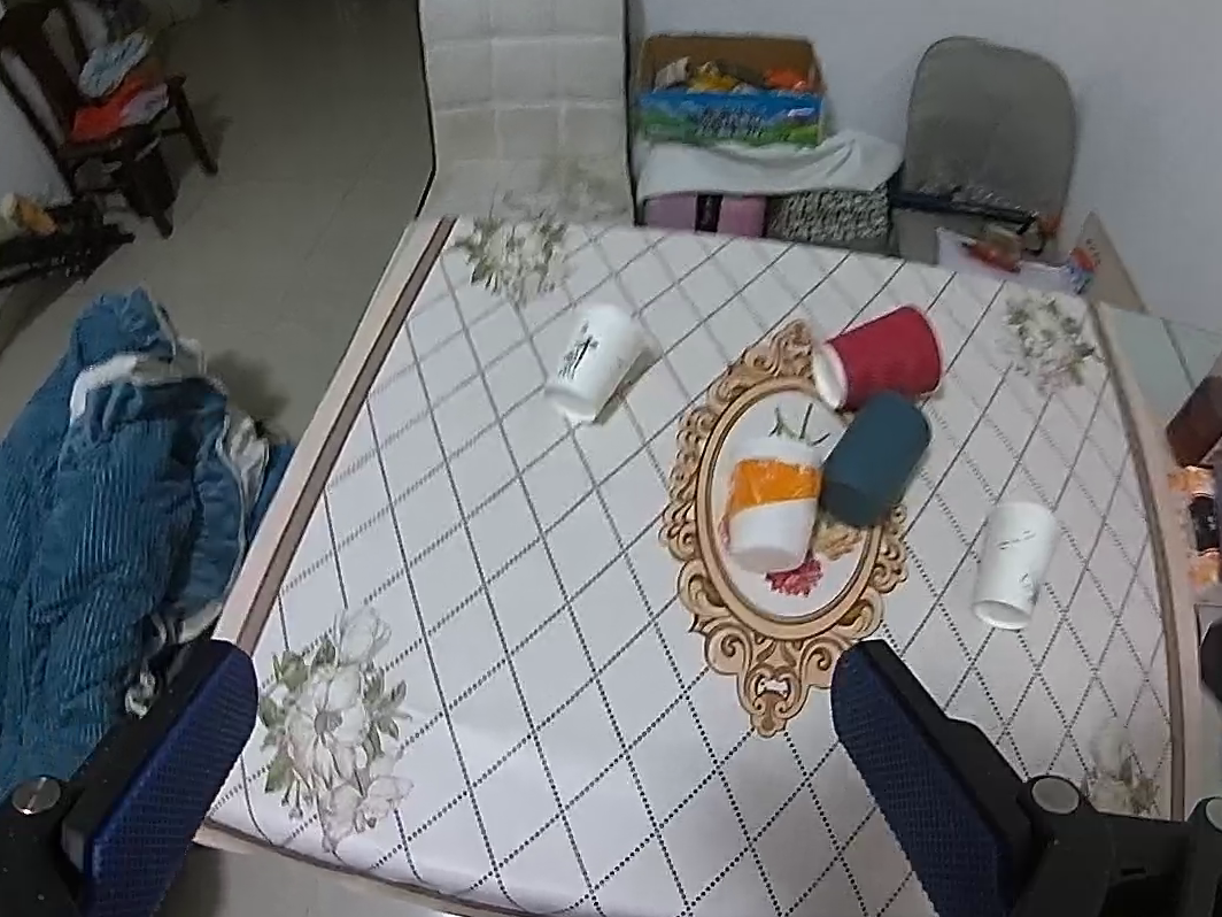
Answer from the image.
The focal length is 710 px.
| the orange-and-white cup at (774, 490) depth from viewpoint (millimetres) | 493 |
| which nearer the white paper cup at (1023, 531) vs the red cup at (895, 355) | white paper cup |
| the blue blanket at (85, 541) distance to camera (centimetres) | 83.7 |
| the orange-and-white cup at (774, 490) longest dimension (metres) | 0.105 |
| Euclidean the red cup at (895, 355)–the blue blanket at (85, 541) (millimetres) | 1014 |
